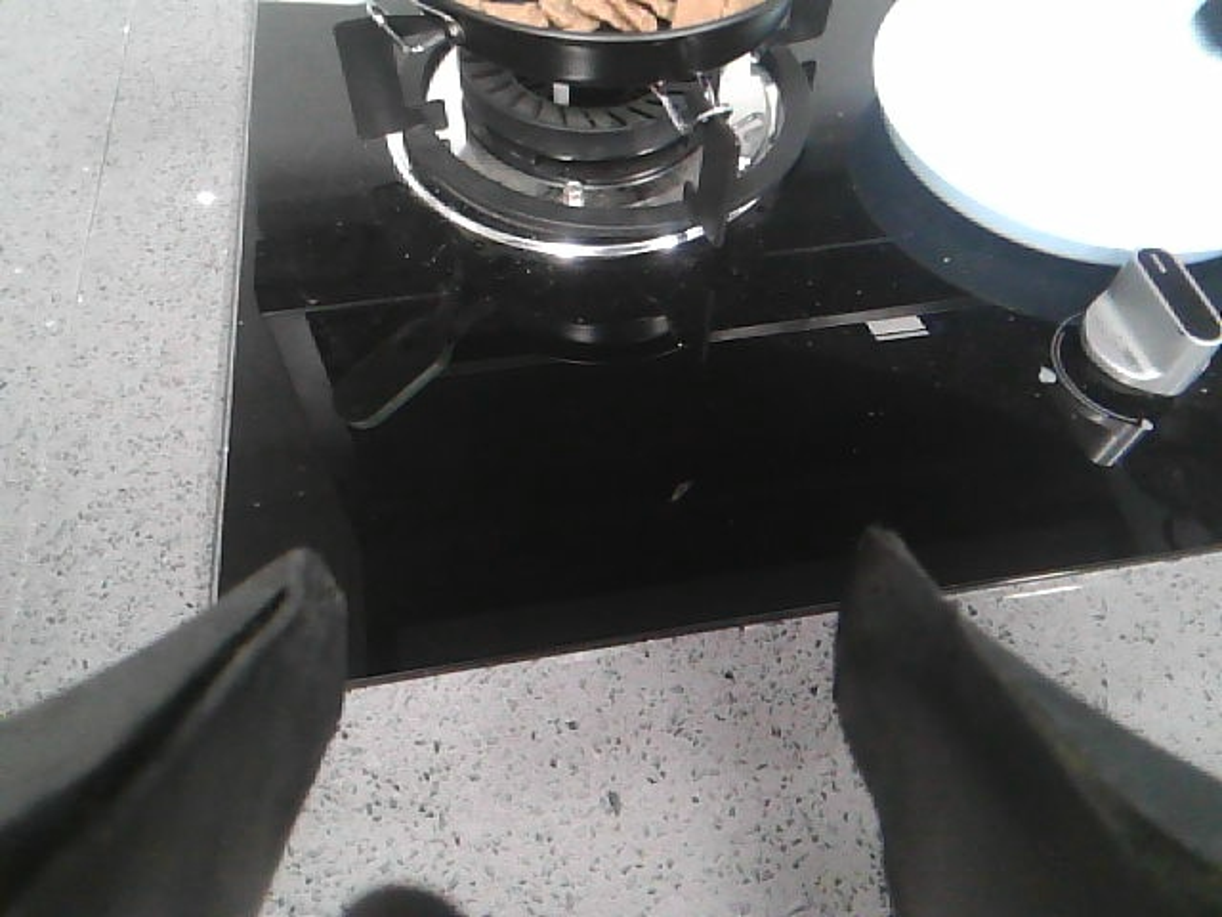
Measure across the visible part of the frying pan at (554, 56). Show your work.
True span ≈ 13.3 cm
Opposite edges: (400, 43), (762, 43)
Apparent span = 762 − 400 = 362 px
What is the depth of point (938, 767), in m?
0.09
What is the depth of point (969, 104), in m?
0.40
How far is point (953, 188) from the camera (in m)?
0.37
